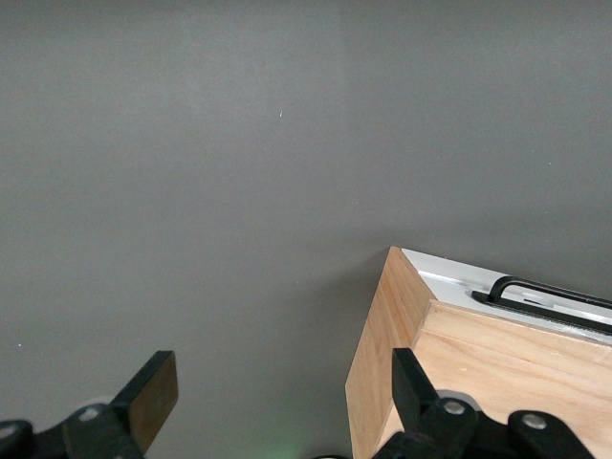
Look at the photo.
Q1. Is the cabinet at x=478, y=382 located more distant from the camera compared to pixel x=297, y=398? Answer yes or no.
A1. No

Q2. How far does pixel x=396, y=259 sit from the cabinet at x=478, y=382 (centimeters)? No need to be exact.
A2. About 19cm

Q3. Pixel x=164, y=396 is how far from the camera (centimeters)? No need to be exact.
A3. About 14cm

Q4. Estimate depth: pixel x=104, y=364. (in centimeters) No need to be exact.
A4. About 63cm

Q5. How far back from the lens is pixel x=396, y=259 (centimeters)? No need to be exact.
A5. About 53cm

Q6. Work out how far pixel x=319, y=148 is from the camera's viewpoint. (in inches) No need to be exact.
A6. About 21in

